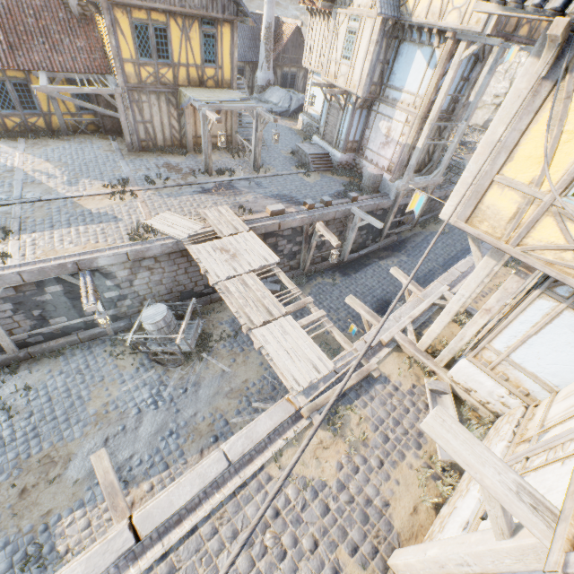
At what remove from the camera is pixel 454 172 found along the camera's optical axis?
1833cm

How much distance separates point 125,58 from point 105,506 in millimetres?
17099

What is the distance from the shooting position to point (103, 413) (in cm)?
904

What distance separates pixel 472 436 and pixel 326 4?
65.9 ft

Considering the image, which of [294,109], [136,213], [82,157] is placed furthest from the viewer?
[294,109]

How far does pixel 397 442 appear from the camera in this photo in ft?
21.1

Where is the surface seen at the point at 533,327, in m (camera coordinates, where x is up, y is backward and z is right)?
(-0.83, -5.81, 4.99)

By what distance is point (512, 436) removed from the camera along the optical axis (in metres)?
5.85

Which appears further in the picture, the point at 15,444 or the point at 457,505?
the point at 15,444

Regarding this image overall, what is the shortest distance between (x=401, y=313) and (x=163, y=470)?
8.48m

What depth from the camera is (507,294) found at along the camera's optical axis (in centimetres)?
589

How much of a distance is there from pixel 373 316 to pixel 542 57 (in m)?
6.53

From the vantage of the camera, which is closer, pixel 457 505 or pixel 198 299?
pixel 457 505

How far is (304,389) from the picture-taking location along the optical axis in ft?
22.6

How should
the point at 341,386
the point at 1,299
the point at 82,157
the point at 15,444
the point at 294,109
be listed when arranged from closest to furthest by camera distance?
the point at 341,386, the point at 15,444, the point at 1,299, the point at 82,157, the point at 294,109

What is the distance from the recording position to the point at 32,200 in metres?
11.0

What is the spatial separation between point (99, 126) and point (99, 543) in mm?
19486

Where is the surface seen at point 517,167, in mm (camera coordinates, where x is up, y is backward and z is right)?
(1923, -4609, 3695)

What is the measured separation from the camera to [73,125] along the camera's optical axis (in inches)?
625

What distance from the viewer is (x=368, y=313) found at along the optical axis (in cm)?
902

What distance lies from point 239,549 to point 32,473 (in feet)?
33.3

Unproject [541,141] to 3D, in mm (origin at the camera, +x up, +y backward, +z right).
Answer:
(2178, -4289, 3800)

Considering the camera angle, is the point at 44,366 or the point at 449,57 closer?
the point at 44,366
